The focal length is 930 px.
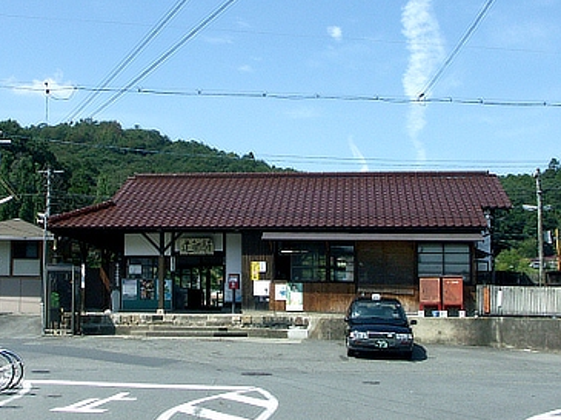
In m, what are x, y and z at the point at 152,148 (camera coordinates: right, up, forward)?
(-8.25, 3.97, 59.77)

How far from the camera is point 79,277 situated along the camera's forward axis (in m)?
34.4

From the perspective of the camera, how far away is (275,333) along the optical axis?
32.2 metres

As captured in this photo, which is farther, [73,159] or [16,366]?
[73,159]

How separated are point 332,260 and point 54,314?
10321 mm

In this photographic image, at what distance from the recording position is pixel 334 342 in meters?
30.8

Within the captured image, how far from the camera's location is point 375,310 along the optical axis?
26.9m

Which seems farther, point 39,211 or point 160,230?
point 39,211

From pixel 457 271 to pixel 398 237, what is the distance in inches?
96.2

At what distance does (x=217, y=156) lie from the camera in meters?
58.6

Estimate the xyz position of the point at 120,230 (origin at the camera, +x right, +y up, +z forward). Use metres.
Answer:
(-6.02, -0.76, 34.93)

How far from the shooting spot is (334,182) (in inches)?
1559

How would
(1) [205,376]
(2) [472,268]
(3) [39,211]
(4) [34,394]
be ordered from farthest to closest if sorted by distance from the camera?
(3) [39,211], (2) [472,268], (1) [205,376], (4) [34,394]

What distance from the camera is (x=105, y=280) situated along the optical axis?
3619cm

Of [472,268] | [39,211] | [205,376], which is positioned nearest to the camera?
[205,376]

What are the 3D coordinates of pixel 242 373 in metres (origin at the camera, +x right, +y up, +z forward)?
(-0.90, -3.77, 21.92)

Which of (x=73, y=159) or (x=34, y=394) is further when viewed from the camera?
(x=73, y=159)

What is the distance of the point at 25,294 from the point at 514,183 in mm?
37605

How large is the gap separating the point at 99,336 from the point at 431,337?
11162mm

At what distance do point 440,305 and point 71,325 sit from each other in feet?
41.8

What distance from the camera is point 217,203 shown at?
37205 millimetres

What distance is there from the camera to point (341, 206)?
3643cm

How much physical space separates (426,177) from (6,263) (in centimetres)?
1950
